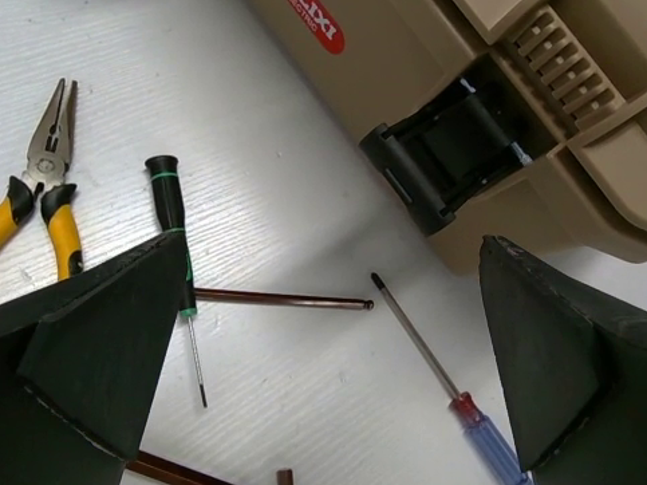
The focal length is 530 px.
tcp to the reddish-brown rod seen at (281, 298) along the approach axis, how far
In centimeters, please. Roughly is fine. That'd be 7 cm.
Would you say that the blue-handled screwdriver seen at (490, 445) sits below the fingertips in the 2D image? Yes.
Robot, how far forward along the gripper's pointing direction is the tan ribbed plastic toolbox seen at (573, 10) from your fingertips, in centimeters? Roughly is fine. Around 10 cm to go.
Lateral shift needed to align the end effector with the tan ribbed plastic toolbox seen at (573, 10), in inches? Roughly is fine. Roughly 4 in to the right.
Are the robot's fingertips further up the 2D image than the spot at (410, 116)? No.
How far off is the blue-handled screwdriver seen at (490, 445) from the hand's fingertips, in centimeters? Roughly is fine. Distance is 26 cm.
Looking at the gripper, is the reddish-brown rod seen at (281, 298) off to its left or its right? I'd say left.
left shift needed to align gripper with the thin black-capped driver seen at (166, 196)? Yes
